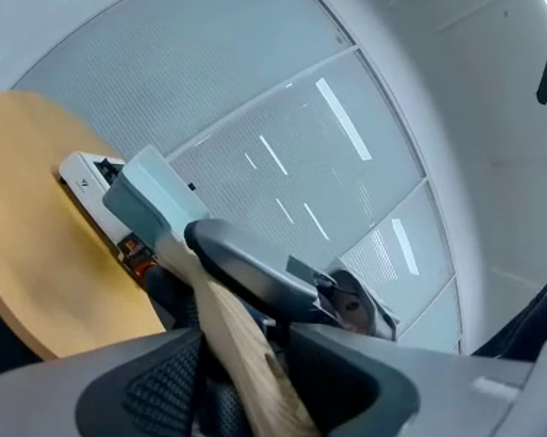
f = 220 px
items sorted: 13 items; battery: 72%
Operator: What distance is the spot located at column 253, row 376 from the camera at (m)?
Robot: 0.078 metres.
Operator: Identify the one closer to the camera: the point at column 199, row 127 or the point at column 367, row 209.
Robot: The point at column 199, row 127.
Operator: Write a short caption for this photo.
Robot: A tilted wrist-camera view shows a gripper near a round-edged table in a room with a panelled wall.
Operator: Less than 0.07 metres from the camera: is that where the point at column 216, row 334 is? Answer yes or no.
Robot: No.
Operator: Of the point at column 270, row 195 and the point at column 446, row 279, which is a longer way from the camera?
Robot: The point at column 446, row 279.
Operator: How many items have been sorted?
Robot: 13 items have been sorted.
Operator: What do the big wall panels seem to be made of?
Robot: Glass
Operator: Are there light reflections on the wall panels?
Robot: Yes, bright streaks of light are reflected on the panels.
